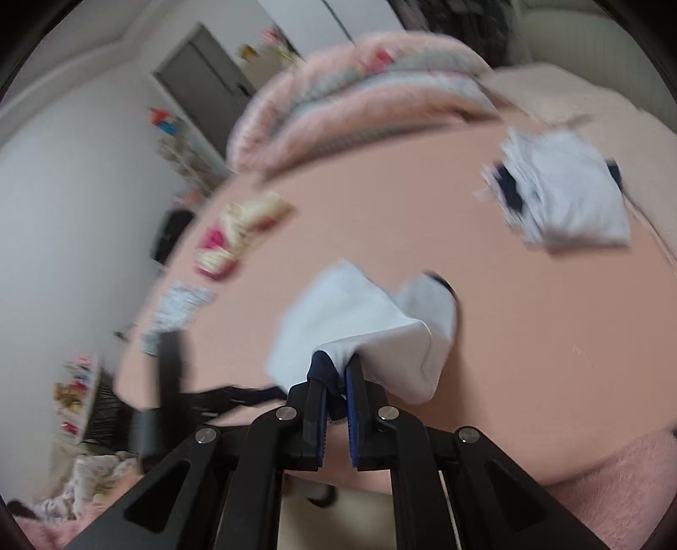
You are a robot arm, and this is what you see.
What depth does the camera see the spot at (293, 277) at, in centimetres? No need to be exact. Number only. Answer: 50
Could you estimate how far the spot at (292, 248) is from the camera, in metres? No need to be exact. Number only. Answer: 0.57
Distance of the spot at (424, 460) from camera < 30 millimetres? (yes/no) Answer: no
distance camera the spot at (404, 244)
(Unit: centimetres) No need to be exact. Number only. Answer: 41
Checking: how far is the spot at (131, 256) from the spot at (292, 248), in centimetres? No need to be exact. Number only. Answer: 212
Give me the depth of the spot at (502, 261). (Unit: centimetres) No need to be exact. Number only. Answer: 30
